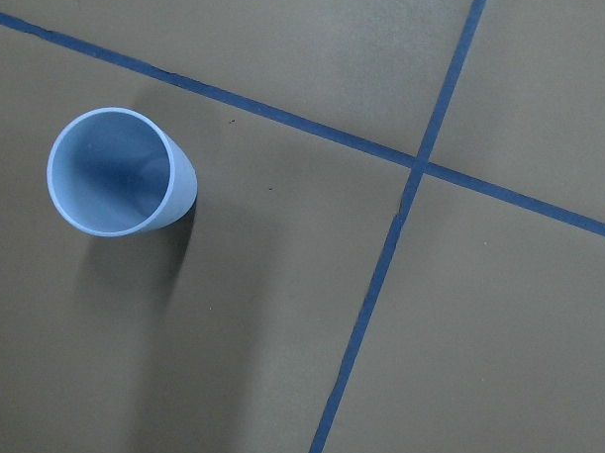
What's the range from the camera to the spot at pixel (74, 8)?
approximately 38.6 centimeters

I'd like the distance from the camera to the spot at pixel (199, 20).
approximately 38.4 centimeters

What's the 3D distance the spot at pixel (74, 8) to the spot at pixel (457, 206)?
approximately 36.2 centimeters

